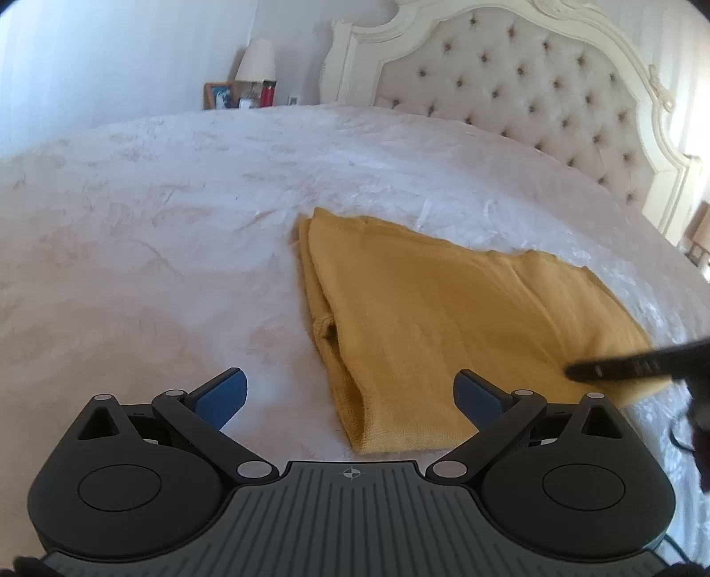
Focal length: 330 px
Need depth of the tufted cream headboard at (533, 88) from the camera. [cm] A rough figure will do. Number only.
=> 98
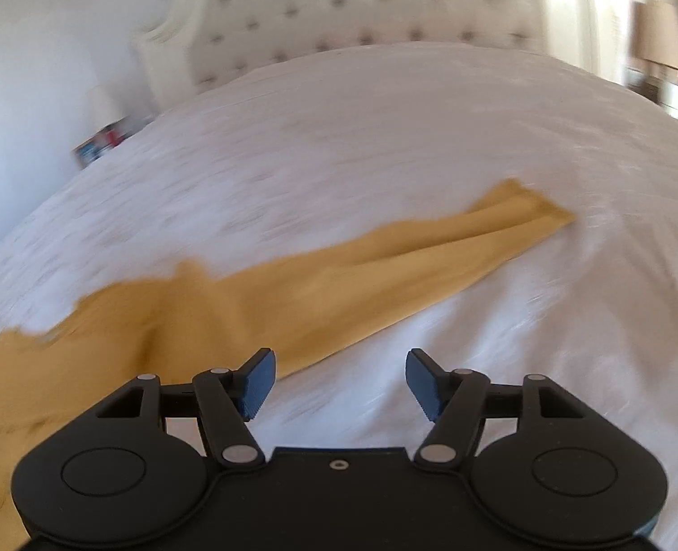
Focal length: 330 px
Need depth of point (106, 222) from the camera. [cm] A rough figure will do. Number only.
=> 49
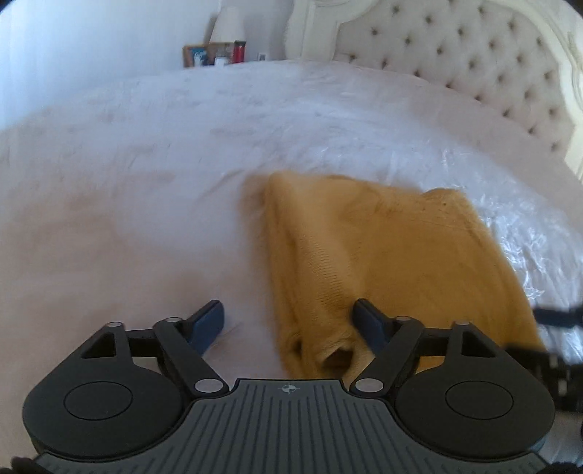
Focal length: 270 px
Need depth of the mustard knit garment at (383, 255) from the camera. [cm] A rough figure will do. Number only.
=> 17
